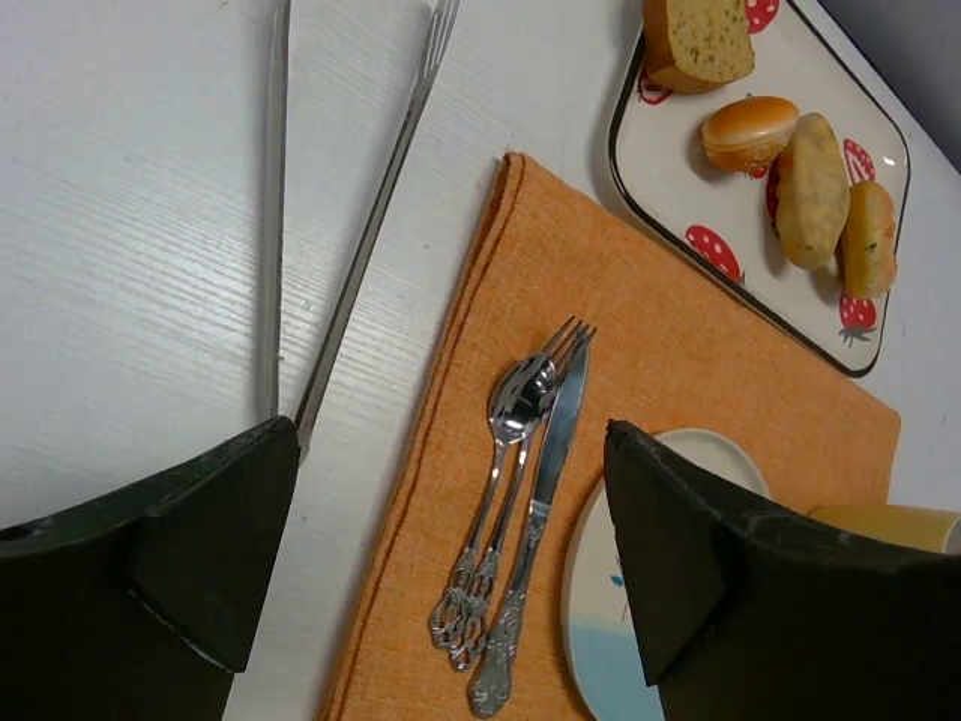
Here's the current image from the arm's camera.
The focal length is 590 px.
> Lateral offset direction of the white strawberry tray at (x=715, y=214) relative to the TCP: left or right?
A) right B) left
A
> For alignment with the small oval orange-brown bun at (x=748, y=131), is a rightward move of the end effector required?
A) Yes B) No
A
> Quick one: fingertip distance to the yellow cup at (x=925, y=529)?
A) 0.422 metres B) 0.812 metres
A
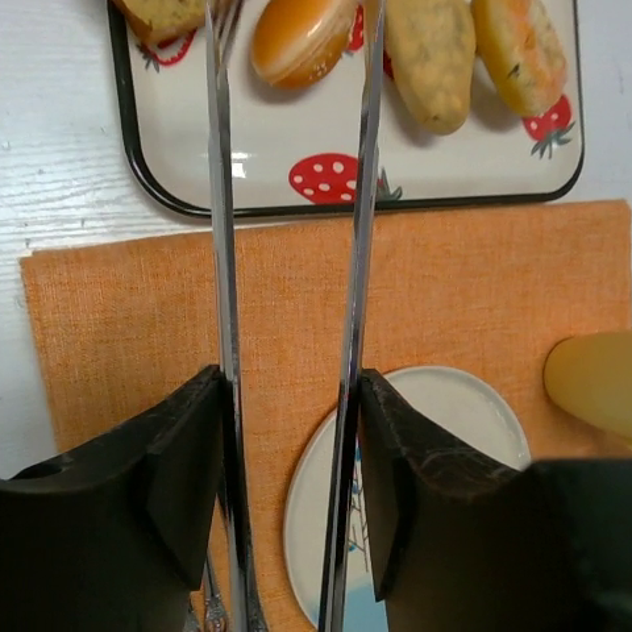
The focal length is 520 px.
> Quick one: fingertip distance to the small oval orange-brown bun at (x=300, y=38)?
A) 0.117 metres B) 0.217 metres
B
